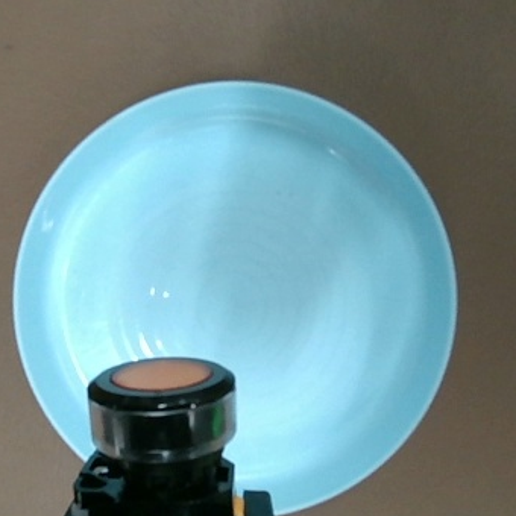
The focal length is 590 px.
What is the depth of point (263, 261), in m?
0.255
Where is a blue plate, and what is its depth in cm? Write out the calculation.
Position in the image: (235, 223)
Edge pixels: (27, 227), (449, 347)
Apparent size = sqrt((449 - 27)**2 + (347 - 227)**2) = 439 px
Actual size ~ 18.4 cm
Distance from the camera = focal length * actual size / apparent size = 590 * 18.4 / 439 = 24.7 cm
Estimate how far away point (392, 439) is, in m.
0.256
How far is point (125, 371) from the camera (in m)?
0.152
